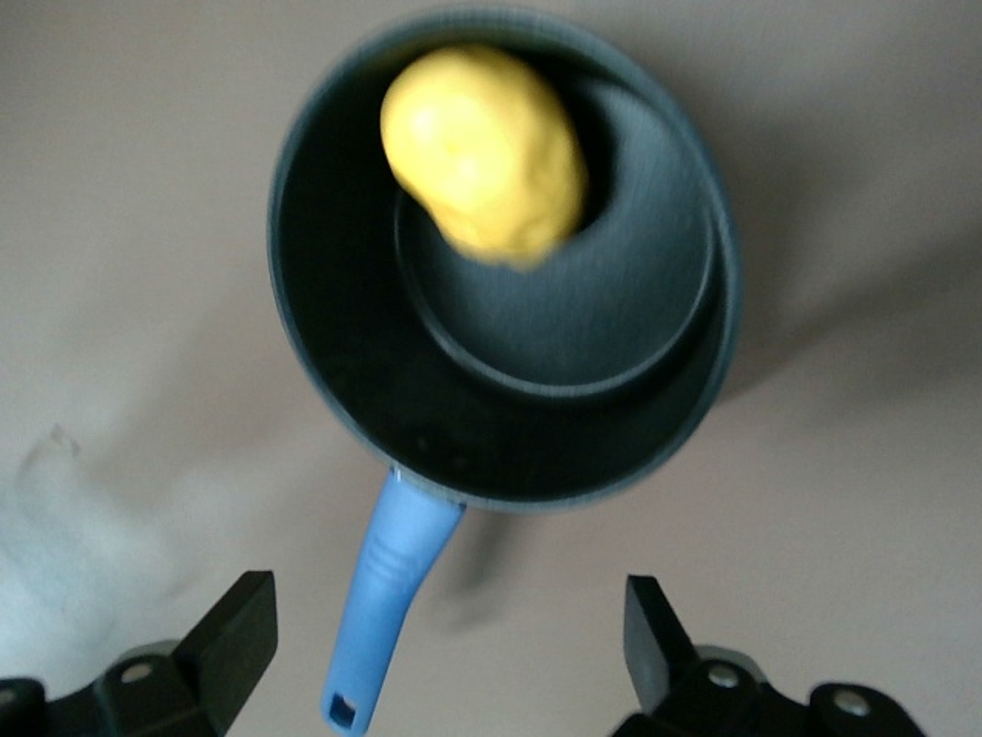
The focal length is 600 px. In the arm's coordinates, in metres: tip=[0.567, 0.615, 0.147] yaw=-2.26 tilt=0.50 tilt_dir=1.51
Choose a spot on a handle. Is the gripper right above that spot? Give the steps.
Handle: at (392, 593)
Going straight down, the gripper lands at: (571, 412)
Error right in the picture ≈ -0.074 m
Error up in the picture ≈ -0.092 m
Picture right, in the arm's axes = (cos(yaw), sin(yaw)) = (cos(-2.26), sin(-2.26)) = (-0.636, -0.772)
Picture up, in the arm's axes = (-sin(yaw), cos(yaw)) = (0.772, -0.636)
Move = error right × picture right + error up × picture up = -0.074 × (-0.636, -0.772) + (-0.092) × (0.772, -0.636) = (-0.024, 0.116) m
Target = tip + move = (0.567, 0.615) + (-0.024, 0.116) = (0.543, 0.731) m
Distance to move = √((-0.024)² + 0.116²) = 0.118 m
Lined up (within 0.02 m)? 0.118 ≥ 0.02, so no
